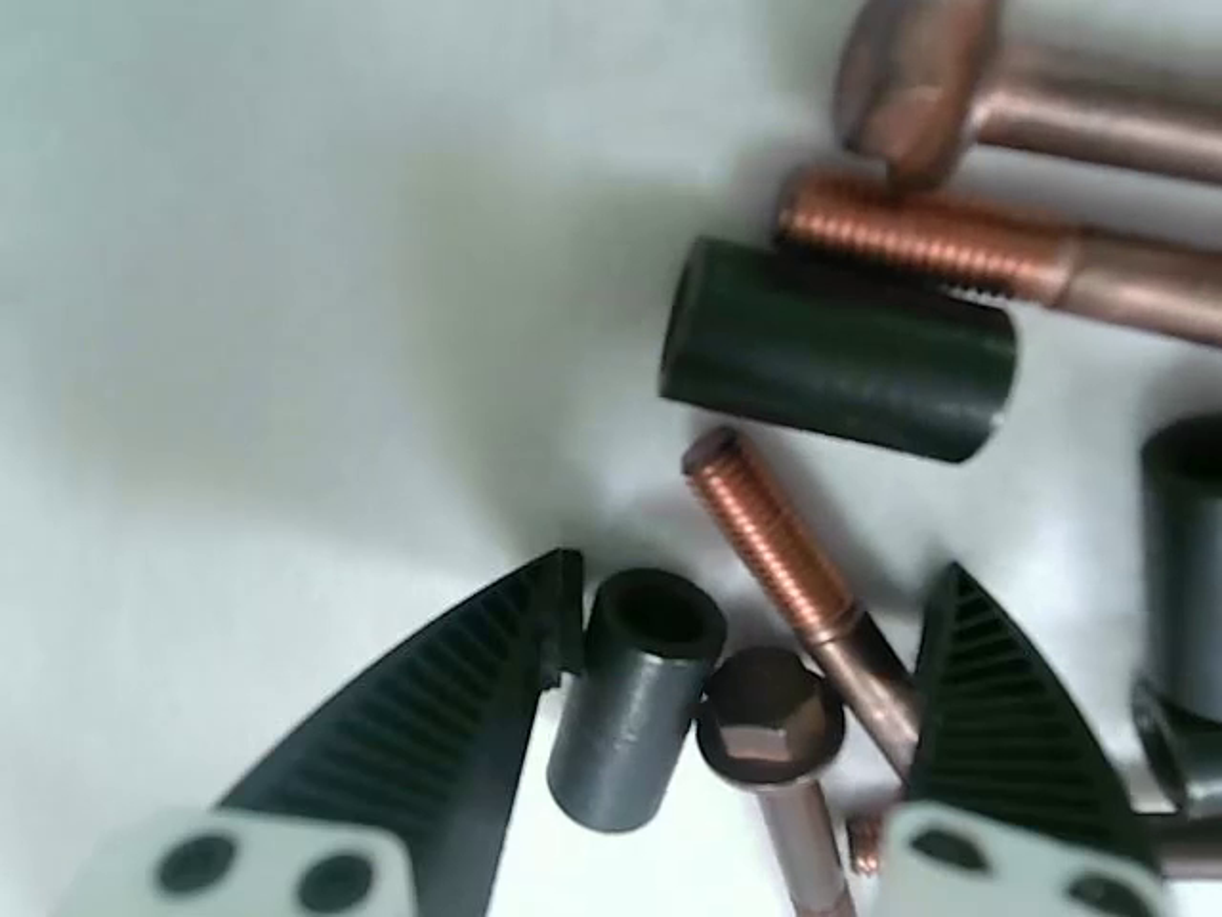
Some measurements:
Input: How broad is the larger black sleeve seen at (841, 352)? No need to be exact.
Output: 2 cm
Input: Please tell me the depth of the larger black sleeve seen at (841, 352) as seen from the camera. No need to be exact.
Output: 10 cm
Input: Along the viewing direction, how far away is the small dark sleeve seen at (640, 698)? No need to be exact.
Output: 12 cm
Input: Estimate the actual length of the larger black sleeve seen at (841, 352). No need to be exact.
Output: 4 cm
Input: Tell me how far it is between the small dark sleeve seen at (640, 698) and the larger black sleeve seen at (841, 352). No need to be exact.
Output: 6 cm
